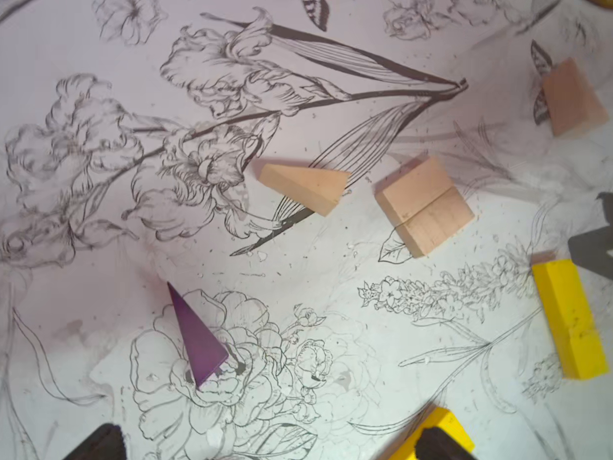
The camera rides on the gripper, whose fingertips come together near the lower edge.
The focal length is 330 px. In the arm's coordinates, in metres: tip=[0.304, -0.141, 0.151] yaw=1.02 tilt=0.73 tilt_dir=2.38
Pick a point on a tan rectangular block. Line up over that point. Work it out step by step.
Tan rectangular block: pixel (577, 112)
Going straight down, the gripper lands at: (236, 386)
Error right in the image ≈ 0.306 m
Error up in the image ≈ 0.218 m
Image right, in the arm's axes = (cos(yaw), sin(yaw)) = (cos(1.02), sin(1.02)) = (0.523, 0.852)
Image up, in the arm's axes = (-sin(yaw), cos(yaw)) = (-0.852, 0.523)
Move = error right × image right + error up × image up = 0.306 × (0.523, 0.852) + 0.218 × (-0.852, 0.523) = (-0.026, 0.375) m
Goal = tip + move = (0.304, -0.141) + (-0.026, 0.375) = (0.278, 0.234) m
Distance to move = √((-0.026)² + 0.375²) = 0.376 m
Already lined up (within 0.02 m)? 0.376 ≥ 0.02, so no
